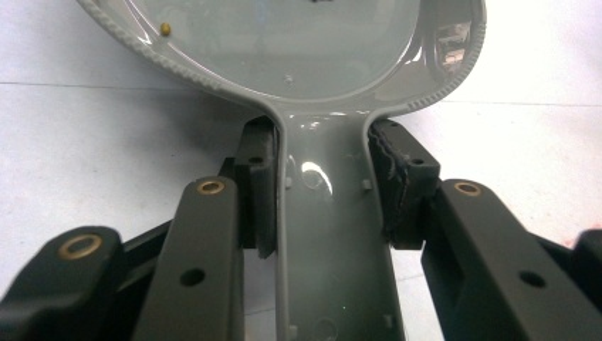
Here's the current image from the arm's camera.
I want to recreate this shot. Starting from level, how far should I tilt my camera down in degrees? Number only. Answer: 61
